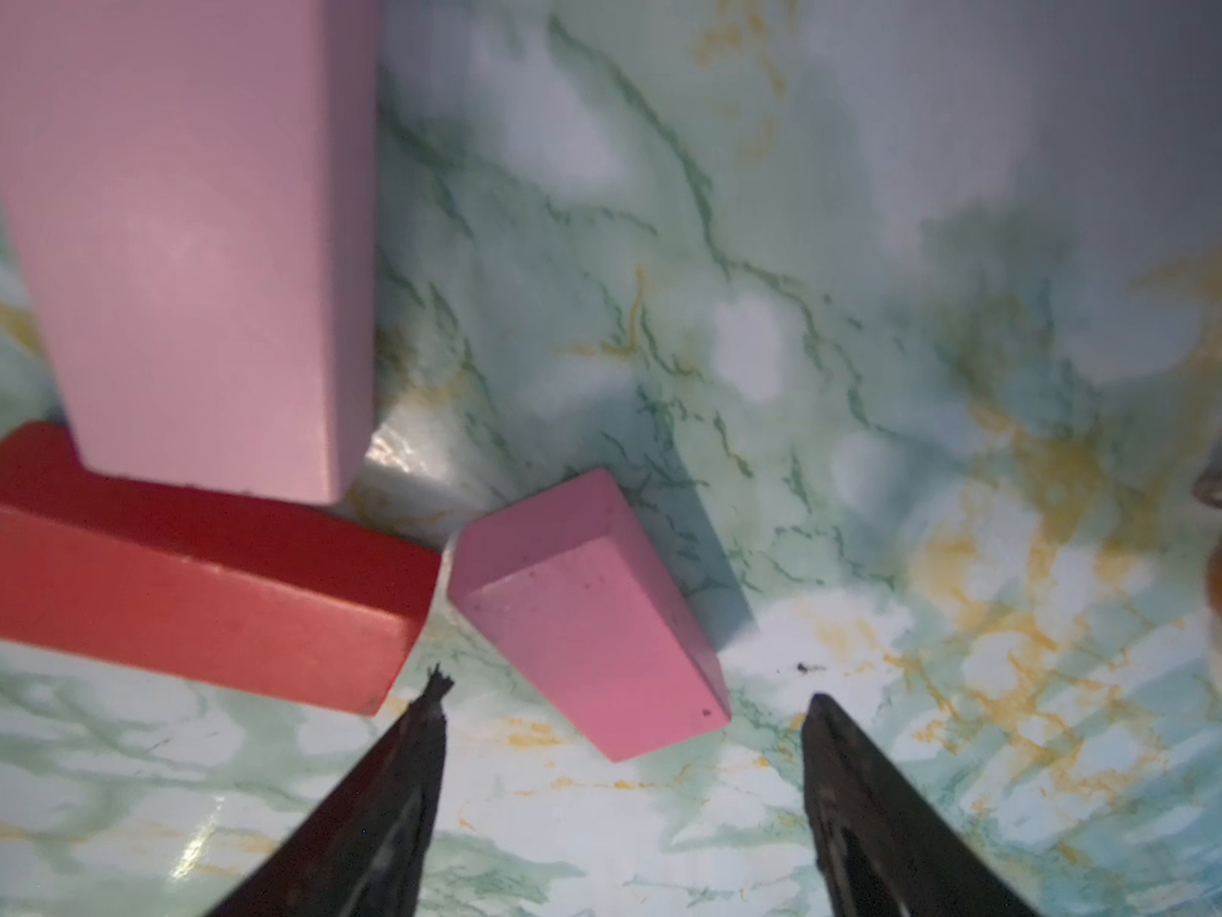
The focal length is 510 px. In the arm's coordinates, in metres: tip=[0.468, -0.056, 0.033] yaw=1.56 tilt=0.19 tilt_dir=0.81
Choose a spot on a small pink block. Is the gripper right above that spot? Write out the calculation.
Small pink block: at (588, 610)
Spot straight below the gripper: (614, 707)
Error right in the picture ≈ -0.003 m
Error up in the picture ≈ 0.027 m
Picture right, in the arm's axes = (cos(yaw), sin(yaw)) = (cos(1.56), sin(1.56)) = (0.011, 1.000)
Picture up, in the arm's axes = (-sin(yaw), cos(yaw)) = (-1.000, 0.011)
Move = error right · picture right + error up · picture up = -0.003 · (0.011, 1.000) + 0.027 · (-1.000, 0.011) = (-0.027, -0.003) m
Target = tip + move = (0.468, -0.056) + (-0.027, -0.003) = (0.441, -0.059) m
Length of the move = √((-0.027)² + (-0.003)²) = 0.027 m
Lined up (within 0.02 m)? 0.027 ≥ 0.02, so no
